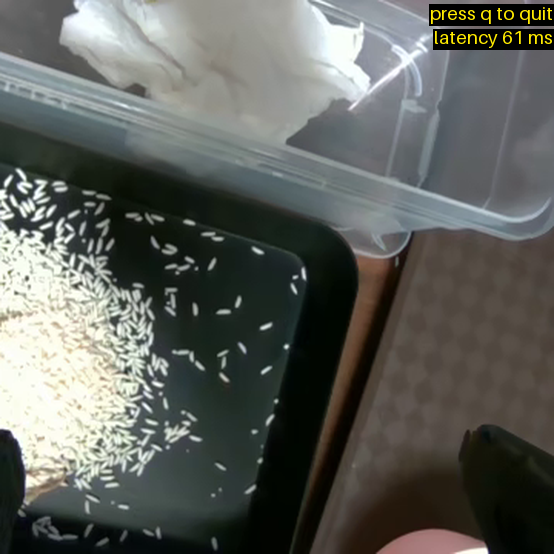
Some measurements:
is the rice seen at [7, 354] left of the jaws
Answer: Yes.
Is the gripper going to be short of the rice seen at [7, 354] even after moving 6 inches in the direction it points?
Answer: No.
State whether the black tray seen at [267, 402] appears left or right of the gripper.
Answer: Right.
